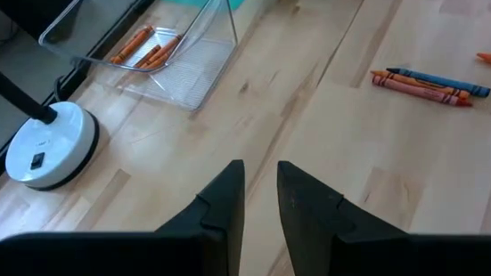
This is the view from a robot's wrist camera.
If you stood behind the lens, would the orange crayon @ 404,79 be on your right compared to the blue crayon @ 480,92?
No.

After a vertical flip of this frame, where would the red crayon @ 423,93 appear: right or left?
Right.

Suppose the orange crayon @ 404,79 leans over sideways onto the blue crayon @ 480,92. Which side of the orange crayon @ 404,79 should be propped, left or right, camera's view?
Right.

